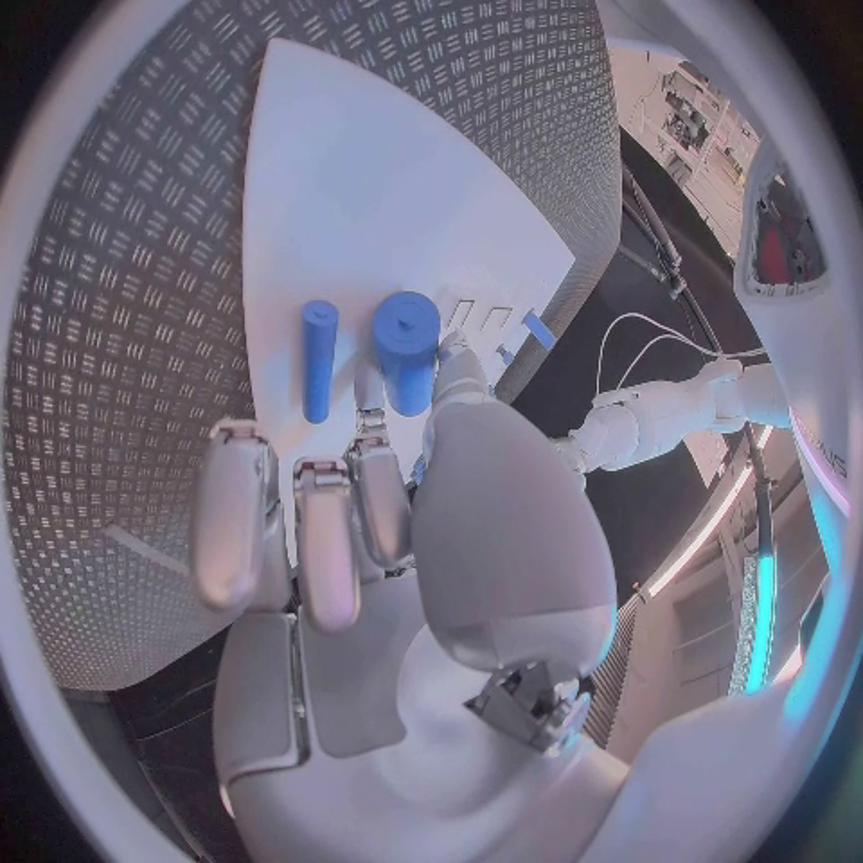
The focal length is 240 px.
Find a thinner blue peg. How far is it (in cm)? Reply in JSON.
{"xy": [319, 360], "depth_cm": 9.1}
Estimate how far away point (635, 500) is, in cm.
80.1
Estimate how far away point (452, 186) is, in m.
0.091
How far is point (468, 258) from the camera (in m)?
0.135
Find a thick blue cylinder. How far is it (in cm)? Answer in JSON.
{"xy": [407, 349], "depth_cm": 11.1}
